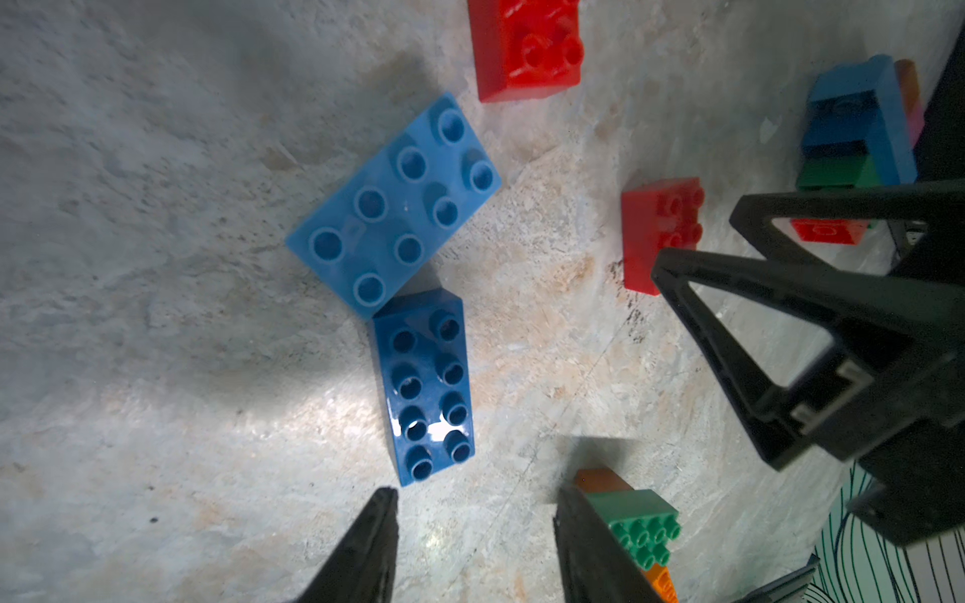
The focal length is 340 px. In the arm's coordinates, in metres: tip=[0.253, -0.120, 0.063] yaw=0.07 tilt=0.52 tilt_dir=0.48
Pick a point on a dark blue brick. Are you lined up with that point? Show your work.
Dark blue brick: at (425, 385)
Where the gripper would land: (432, 429)
Offset right in the image ~ -0.002 m
Offset up in the image ~ 0.016 m
Image right, in the arm's axes = (cos(yaw), sin(yaw)) = (cos(0.07), sin(0.07)) = (0.998, 0.070)
Image up, in the arm's axes = (-sin(yaw), cos(yaw)) = (-0.070, 0.998)
Move = offset right * image right + offset up * image up = -0.002 * (0.998, 0.070) + 0.016 * (-0.070, 0.998) = (-0.003, 0.016) m
Target = tip + move = (0.253, -0.120) + (-0.003, 0.016) = (0.250, -0.104) m
Distance to move = sqrt((-0.003)**2 + 0.016**2) = 0.016 m
Lined up (within 0.02 m)? 0.016 < 0.02, so yes
